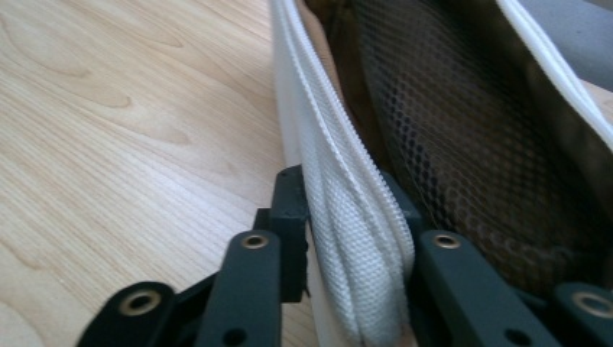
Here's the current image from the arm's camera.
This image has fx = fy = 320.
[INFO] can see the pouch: True
